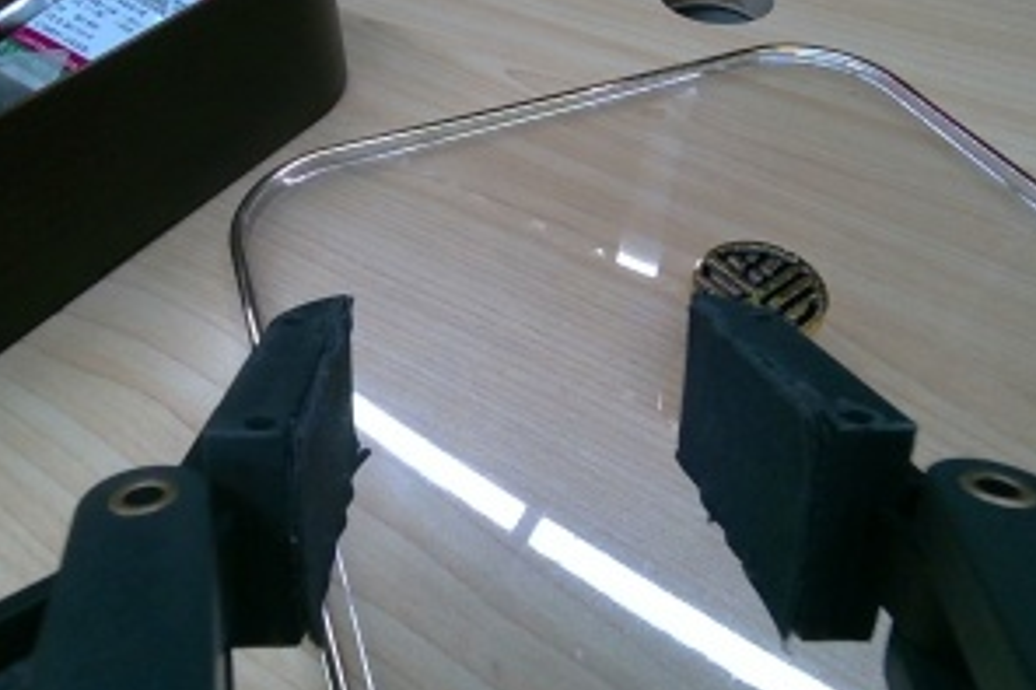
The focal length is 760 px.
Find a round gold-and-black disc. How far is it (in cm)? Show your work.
Position in the image: (757, 271)
Edges: (704, 255), (828, 302)
Size in the image = √((828 - 704)² + (302 - 255)²) = 133 px
True size ≈ 3.2 cm
Depth = focal length × true size / size in the image = 760 × 3.2 / 133 = 18.3 cm
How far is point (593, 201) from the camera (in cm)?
25.5
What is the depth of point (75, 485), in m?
0.193
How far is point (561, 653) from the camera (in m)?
0.162
